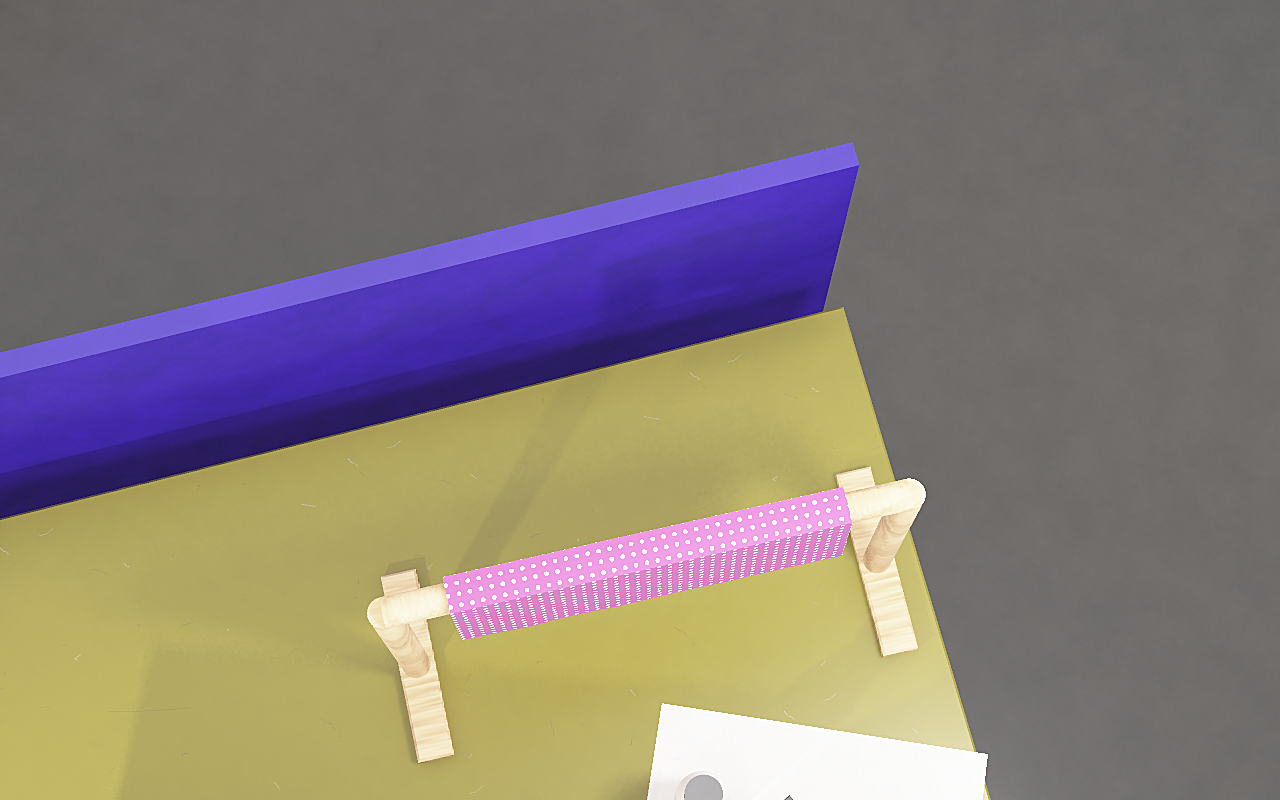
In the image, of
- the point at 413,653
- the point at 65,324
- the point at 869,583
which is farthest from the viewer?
the point at 65,324

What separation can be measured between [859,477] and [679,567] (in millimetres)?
313

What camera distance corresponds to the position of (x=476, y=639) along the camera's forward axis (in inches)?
74.77

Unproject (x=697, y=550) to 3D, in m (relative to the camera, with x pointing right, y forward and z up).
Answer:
(0.042, 1.642, -0.110)

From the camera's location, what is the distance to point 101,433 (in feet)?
6.385

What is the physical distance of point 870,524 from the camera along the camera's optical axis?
1.912m

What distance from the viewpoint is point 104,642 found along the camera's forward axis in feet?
6.232

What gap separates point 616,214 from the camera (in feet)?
5.846

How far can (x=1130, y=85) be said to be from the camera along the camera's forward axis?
2.910 meters

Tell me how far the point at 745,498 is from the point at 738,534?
0.287 metres

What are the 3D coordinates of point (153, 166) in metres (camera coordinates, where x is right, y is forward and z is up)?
(-0.622, 2.884, 0.298)

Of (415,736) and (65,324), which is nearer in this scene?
(415,736)

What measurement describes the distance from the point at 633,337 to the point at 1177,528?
38.10 inches

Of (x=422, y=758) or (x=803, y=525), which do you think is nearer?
(x=803, y=525)

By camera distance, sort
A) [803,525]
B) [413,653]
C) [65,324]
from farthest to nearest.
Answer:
[65,324] → [413,653] → [803,525]

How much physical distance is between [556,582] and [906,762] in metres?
0.403

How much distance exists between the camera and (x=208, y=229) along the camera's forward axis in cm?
286.2

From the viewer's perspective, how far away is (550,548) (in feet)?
6.298

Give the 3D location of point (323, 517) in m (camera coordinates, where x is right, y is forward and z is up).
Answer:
(-0.270, 1.927, -0.100)

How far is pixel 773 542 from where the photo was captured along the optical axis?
5.415 ft

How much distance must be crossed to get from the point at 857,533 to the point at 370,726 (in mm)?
439

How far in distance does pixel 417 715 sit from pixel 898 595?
414mm

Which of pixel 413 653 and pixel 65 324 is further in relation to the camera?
pixel 65 324
